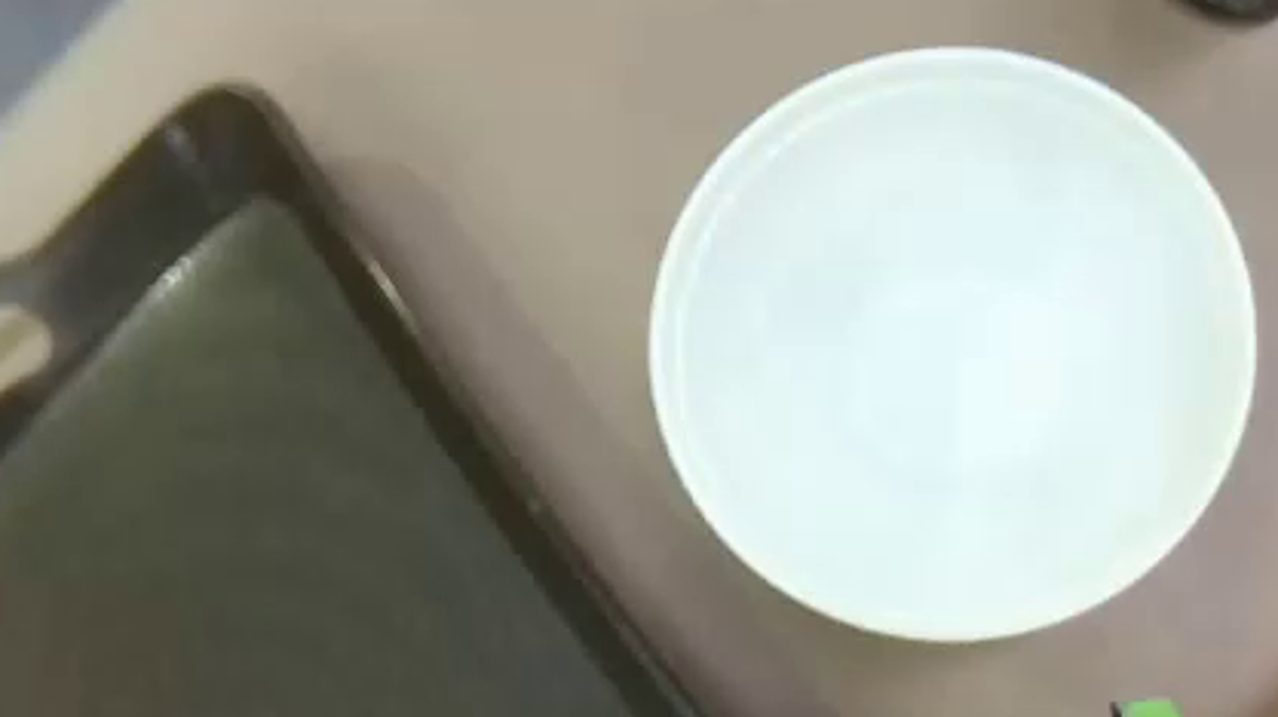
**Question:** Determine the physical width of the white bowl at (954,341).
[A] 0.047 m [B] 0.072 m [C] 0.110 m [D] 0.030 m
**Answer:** [C]

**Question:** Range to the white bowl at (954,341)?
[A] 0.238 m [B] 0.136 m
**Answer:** [A]

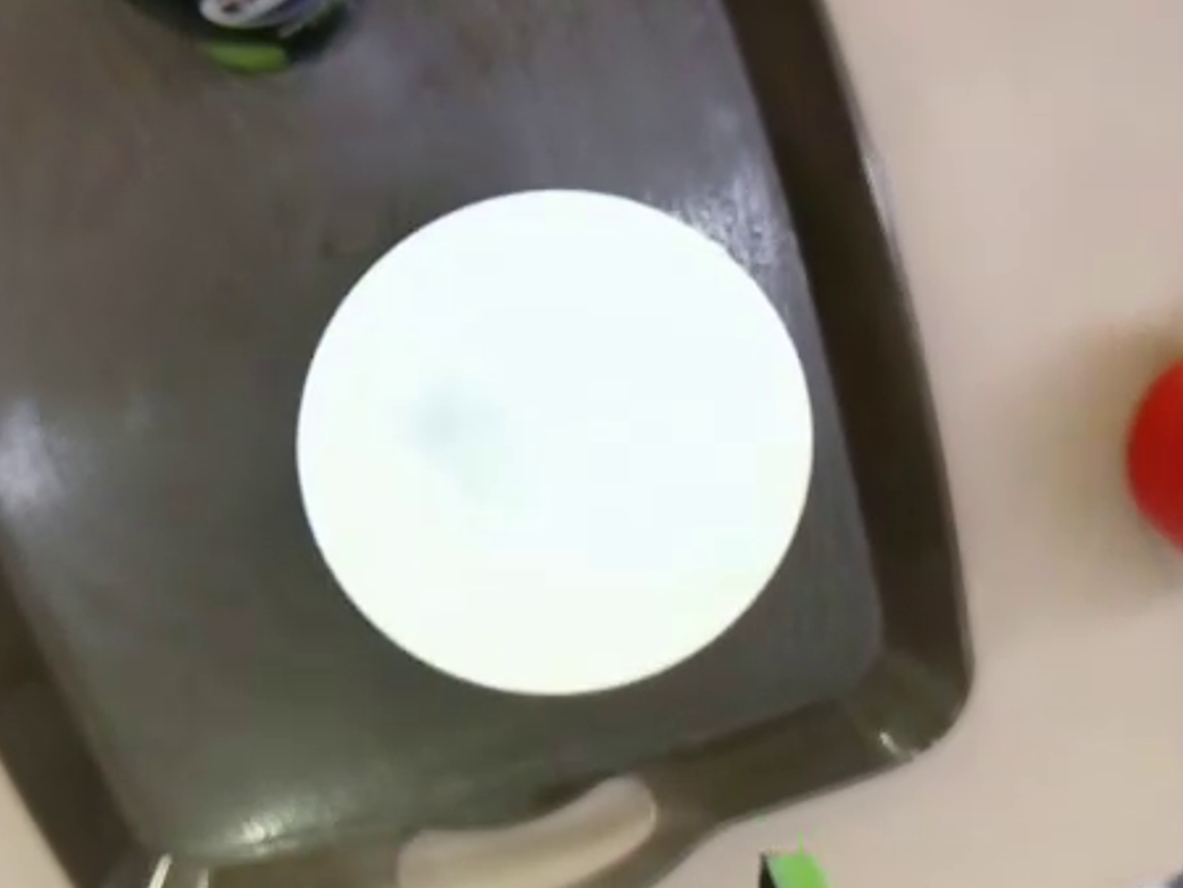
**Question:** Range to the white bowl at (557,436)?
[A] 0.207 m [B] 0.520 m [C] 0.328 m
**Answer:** [A]

